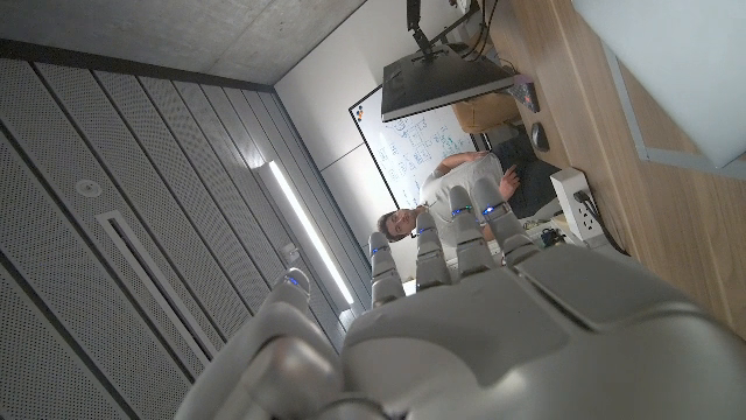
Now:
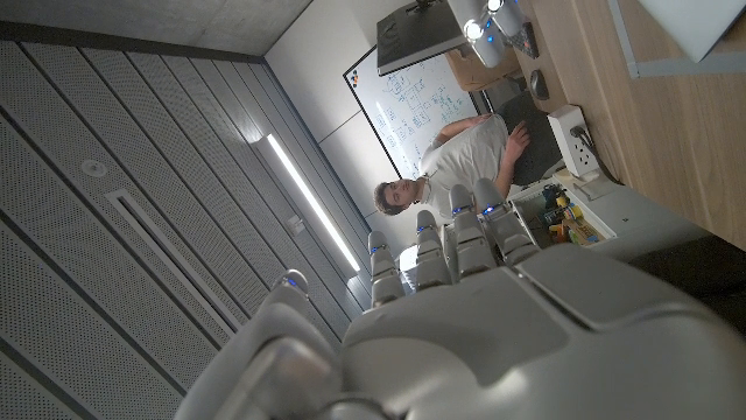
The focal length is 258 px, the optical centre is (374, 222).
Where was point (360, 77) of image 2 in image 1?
[365, 112]
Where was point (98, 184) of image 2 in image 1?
[90, 205]
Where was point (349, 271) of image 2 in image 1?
[342, 303]
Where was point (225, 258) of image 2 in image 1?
[214, 286]
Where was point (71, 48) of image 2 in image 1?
[84, 70]
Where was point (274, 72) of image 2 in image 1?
[282, 102]
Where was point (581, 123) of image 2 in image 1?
[584, 188]
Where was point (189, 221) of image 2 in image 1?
[180, 245]
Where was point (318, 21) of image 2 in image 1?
[328, 58]
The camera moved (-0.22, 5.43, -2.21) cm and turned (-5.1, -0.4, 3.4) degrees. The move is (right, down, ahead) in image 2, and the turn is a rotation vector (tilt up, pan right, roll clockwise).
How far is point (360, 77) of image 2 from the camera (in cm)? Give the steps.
Same point in image 1: (365, 112)
Lens distortion: small, but non-square pixels can throw off triangulation
Estimated depth ≈ 200.8 cm
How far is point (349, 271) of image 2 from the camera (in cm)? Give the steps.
Same point in image 1: (342, 303)
Lens distortion: small
Corrected for the turn = (342, 303) rotated by (5.1, 0.4, -3.4) degrees = (349, 280)
Shift in y = 280 − 271 = 9 px, too small to triangulate
Estimated depth ≈ 210.5 cm
